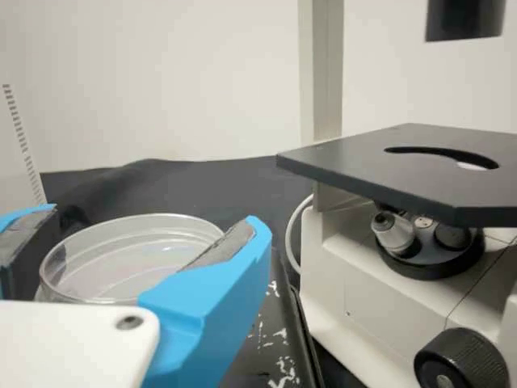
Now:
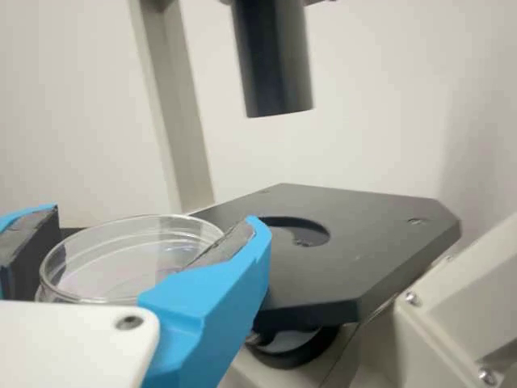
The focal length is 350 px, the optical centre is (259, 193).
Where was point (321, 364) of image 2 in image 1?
[464, 279]
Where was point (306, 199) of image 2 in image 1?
[444, 135]
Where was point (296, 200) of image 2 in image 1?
[433, 135]
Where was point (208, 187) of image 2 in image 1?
[335, 121]
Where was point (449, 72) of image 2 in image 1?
out of view
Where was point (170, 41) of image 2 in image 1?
out of view
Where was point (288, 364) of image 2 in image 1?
[431, 276]
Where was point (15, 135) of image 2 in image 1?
[115, 73]
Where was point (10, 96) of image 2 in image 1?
[112, 35]
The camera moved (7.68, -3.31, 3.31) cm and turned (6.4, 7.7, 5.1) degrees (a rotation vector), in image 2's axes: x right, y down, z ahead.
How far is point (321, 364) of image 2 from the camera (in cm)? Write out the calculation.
Same point in image 1: (464, 279)
Lens distortion: small
Without the rotation = (464, 279) rotated by (-6.4, -7.7, -5.1) degrees = (418, 298)
Parallax in x = 418 - 321 = 97 px
Pixels from centre = 418 - 259 = 159 px
Depth = (focal length · move right - pixels from centre · move ahead) / parallax = (350 · 7.68 - 159 · 3.31) / 97 = (2688 - 526.29) / 97 = 2161.71 / 97 = 22.3 cm
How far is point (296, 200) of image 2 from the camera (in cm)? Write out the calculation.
Same point in image 1: (433, 135)
Lens distortion: small
Without the rotation = (433, 135) rotated by (-6.4, -7.7, -5.1) degrees = (372, 164)
Parallax in x = 372 - 296 = 76 px
Pixels from centre = 372 - 259 = 113 px
Depth = (focal length · move right - pixels from centre · move ahead) / parallax = (350 · 7.68 - 113 · 3.31) / 76 = (2688 - 374.03) / 76 = 2313.97 / 76 = 30.4 cm
